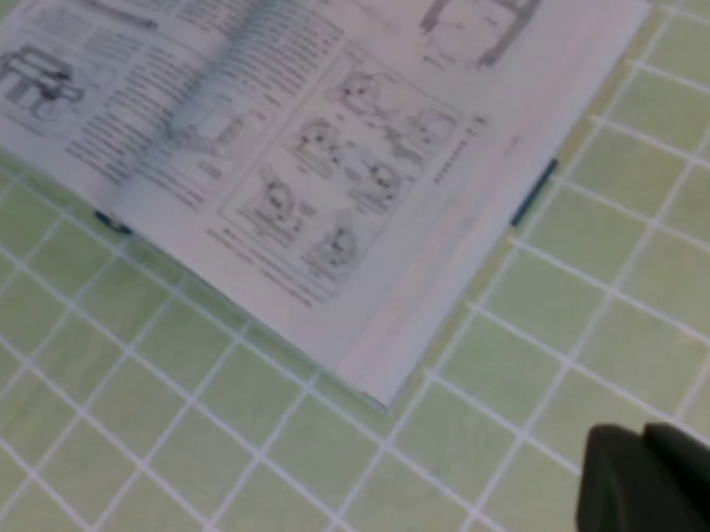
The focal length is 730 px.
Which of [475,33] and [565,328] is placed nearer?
[565,328]

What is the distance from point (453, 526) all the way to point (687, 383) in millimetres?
118

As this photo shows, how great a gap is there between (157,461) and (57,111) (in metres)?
0.222

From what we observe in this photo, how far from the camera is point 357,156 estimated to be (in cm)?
38.4

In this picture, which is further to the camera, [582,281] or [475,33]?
[475,33]

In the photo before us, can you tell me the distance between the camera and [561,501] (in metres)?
0.309

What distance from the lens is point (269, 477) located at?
0.344 meters

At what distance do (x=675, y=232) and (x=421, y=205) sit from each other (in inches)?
4.76

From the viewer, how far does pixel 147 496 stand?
0.354m

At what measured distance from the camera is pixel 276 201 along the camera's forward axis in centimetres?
37.7

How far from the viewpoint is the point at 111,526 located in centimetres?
35.3

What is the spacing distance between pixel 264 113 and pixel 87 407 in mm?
181

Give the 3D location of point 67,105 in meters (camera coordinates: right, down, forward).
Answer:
(-0.172, -0.097, 0.441)

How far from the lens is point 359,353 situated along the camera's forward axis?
0.354m

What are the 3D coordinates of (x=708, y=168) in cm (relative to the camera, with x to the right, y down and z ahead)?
(17.0, -4.7, 35.7)

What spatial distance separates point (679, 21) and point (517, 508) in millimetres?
270

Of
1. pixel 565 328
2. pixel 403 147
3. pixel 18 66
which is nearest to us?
pixel 565 328

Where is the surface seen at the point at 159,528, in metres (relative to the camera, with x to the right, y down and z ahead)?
(-0.093, 0.126, 0.346)

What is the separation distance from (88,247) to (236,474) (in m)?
0.165

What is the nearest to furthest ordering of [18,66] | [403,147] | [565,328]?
[565,328] < [403,147] < [18,66]

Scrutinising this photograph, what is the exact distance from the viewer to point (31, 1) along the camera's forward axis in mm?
499

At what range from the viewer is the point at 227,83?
397 mm

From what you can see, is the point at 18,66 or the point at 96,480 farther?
the point at 18,66
